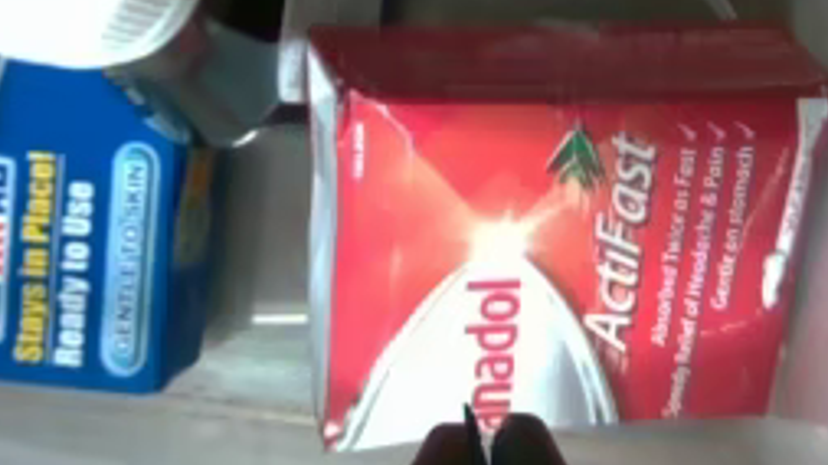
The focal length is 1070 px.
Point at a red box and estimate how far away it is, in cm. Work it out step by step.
Pixel: (564, 168)
Edge pixels: (315, 239), (796, 235)
Span in pixels = √((796 - 315)² + (239 - 235)²) = 481 px
Physical span ≈ 7.7 cm
Distance = focal length · physical span / span in pixels = 1070 · 7.7 / 481 = 17.1 cm
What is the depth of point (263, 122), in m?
0.179
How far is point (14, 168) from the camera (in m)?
0.211
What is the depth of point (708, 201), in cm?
16.9
